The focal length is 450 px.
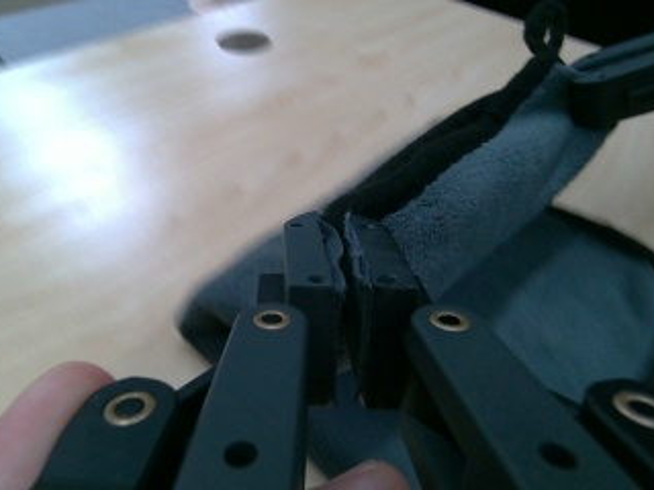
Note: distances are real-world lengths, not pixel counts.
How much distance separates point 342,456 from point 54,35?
1.59 metres

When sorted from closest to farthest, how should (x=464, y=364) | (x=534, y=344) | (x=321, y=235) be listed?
(x=464, y=364) < (x=321, y=235) < (x=534, y=344)

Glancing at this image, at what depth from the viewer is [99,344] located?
0.599 ft

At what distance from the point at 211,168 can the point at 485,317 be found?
17.6cm

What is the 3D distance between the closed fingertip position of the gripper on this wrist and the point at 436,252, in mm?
55

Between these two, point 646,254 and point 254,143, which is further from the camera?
point 254,143

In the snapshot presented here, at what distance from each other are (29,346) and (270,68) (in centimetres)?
28.2

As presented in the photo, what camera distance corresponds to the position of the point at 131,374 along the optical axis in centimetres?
17.4

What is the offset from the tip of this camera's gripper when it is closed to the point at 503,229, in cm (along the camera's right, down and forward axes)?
(6.7, -1.3, 6.2)

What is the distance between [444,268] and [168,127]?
0.23m

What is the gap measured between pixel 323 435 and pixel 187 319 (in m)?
0.08

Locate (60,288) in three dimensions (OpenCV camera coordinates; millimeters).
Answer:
(-127, 21, 200)

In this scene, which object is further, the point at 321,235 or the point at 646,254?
the point at 646,254

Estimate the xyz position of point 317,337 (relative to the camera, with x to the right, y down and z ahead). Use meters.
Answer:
(-0.002, 0.017, 0.081)

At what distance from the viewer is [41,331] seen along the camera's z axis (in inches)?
7.24

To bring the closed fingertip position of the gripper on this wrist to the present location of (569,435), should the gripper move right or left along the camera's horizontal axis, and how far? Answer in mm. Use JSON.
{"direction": "right", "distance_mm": 27}

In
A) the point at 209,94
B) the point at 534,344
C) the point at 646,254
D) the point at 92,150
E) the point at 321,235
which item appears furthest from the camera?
the point at 209,94

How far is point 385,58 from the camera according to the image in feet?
1.30

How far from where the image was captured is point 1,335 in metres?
0.18

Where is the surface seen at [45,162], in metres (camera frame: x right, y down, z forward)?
(-0.176, -0.052, 0.262)

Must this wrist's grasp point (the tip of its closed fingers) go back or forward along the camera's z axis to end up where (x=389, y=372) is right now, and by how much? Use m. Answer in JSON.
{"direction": "back", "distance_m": 0.032}

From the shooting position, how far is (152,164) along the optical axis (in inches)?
10.62

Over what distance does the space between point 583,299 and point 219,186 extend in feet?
0.65

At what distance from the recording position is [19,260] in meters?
0.21

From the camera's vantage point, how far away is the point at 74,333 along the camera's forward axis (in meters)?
0.18

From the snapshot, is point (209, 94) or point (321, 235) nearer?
point (321, 235)

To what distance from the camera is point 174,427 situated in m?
0.06
